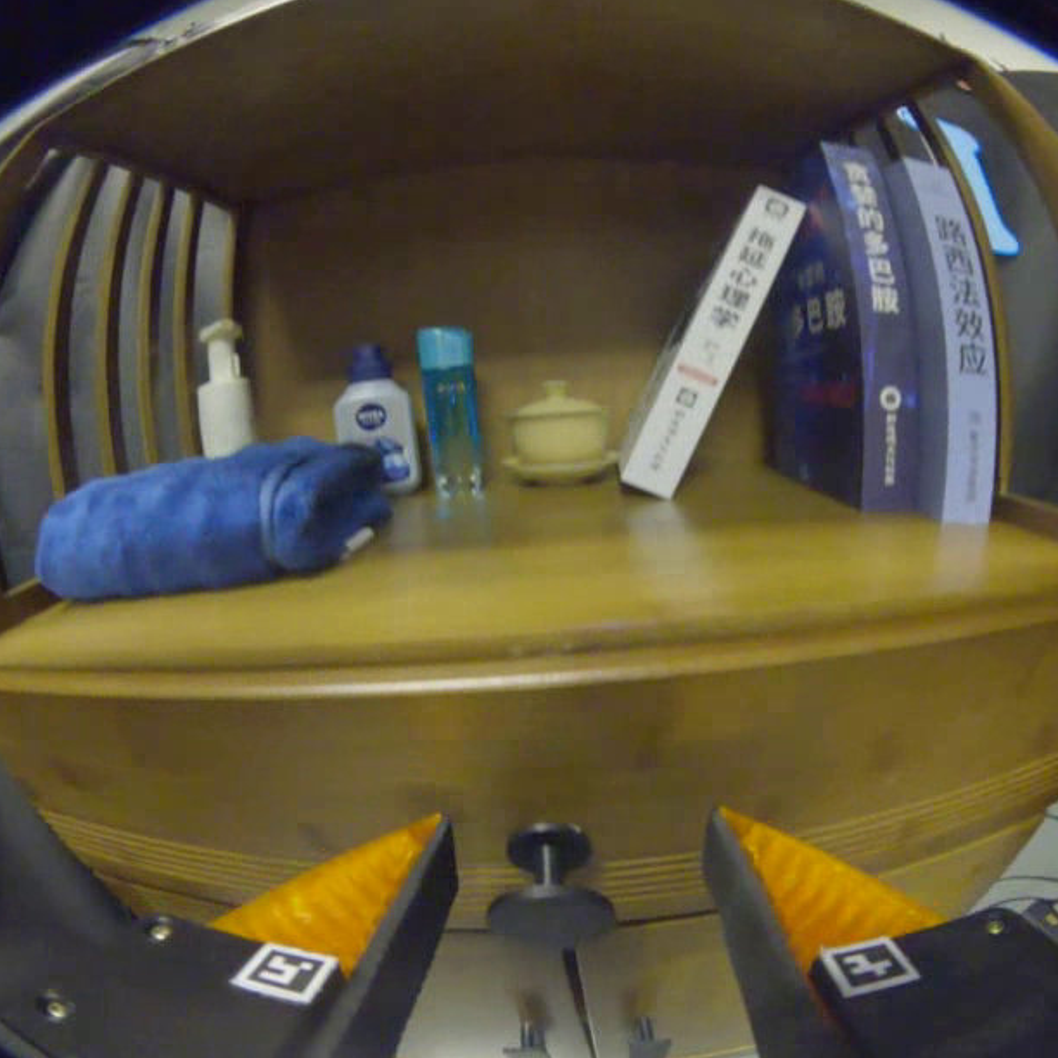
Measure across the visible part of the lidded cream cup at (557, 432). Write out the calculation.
True size ≈ 6.8 cm
Endpoints: (510, 432), (609, 432)
Size in the image = 609 - 510 = 99 px
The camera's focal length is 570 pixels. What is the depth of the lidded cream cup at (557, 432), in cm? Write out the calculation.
Depth = focal length * true size / size in the image = 570 * 6.8 / 99 = 39.2 cm
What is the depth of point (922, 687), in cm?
16.1
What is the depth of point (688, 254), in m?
0.401
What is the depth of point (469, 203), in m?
0.363
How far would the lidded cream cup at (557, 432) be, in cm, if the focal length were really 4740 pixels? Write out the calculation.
Depth = focal length * true size / size in the image = 4740 * 6.8 / 99 = 325.6 cm
